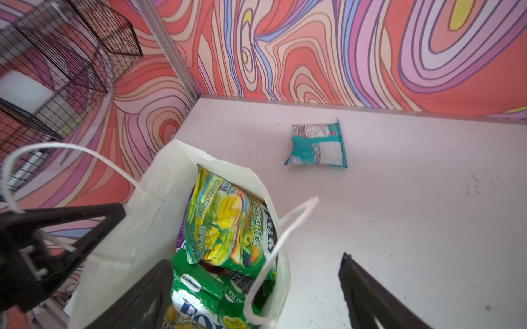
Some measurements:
(1) In a re-render with exponential distance fog, which would show weaker contrast, the flat teal foil packet seen at x=316, y=145 or the yellow-green packet seen at x=225, y=222?
Solution: the flat teal foil packet
(2) Which would a lidar pulse from the camera bounce back from later: the flat teal foil packet seen at x=316, y=145 or the yellow-green packet seen at x=225, y=222?
Solution: the flat teal foil packet
(3) If a tape measure were stretched from the yellow-green packet seen at x=225, y=222 to the flat teal foil packet seen at x=316, y=145, which way would it unroll in the image, right or left?
Solution: right
